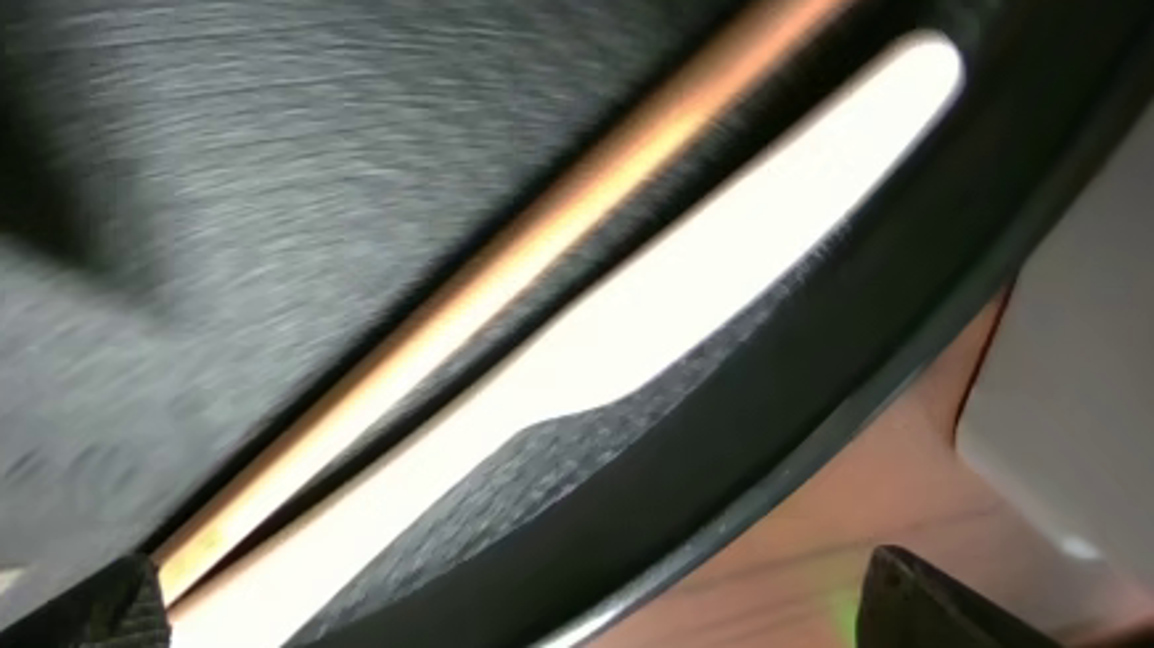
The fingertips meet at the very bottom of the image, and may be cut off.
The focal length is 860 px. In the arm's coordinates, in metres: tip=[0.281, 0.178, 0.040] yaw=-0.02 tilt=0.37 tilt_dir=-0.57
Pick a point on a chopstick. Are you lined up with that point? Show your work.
Chopstick: at (782, 22)
Spot straight below the gripper: (413, 378)
Gap right in the picture ~ 0.051 m
Gap up in the picture ~ 0.050 m
Picture right, in the arm's axes = (cos(yaw), sin(yaw)) = (cos(-0.02), sin(-0.02)) = (1.000, -0.020)
Picture up, in the arm's axes = (-sin(yaw), cos(yaw)) = (0.020, 1.000)
Move = gap right * picture right + gap up * picture up = 0.051 * (1.000, -0.020) + 0.050 * (0.020, 1.000) = (0.052, 0.049) m
New position = tip + move = (0.281, 0.178) + (0.052, 0.049) = (0.333, 0.227) m
Length of the move = sqrt(0.052**2 + 0.049**2) = 0.071 m
Lined up (within 0.02 m)? 0.071 >= 0.02, so no
